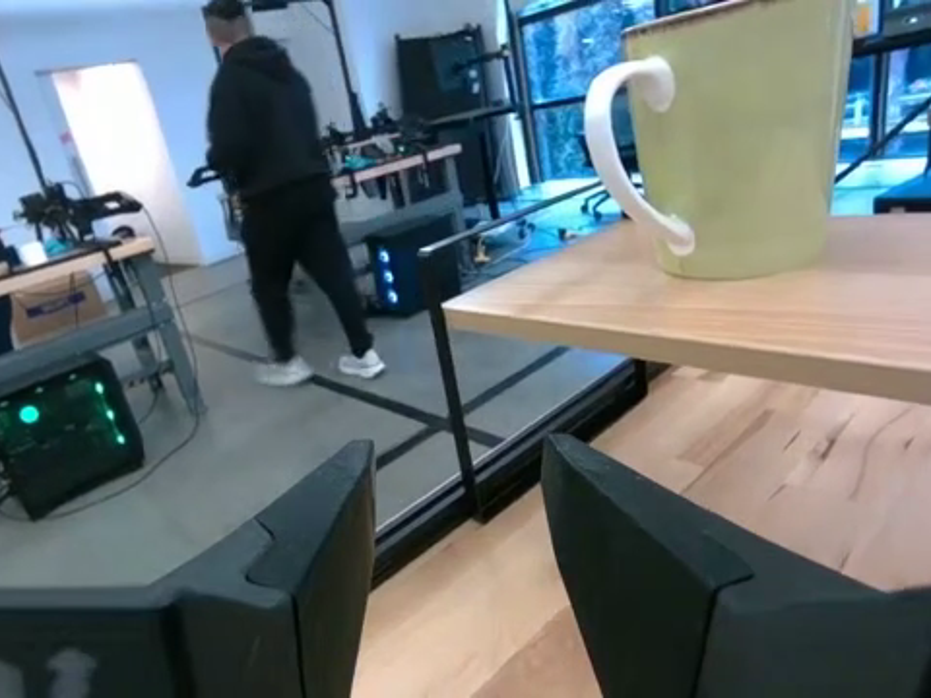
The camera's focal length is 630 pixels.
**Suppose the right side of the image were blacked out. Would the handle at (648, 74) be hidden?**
Yes.

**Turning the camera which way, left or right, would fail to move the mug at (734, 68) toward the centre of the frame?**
Left.

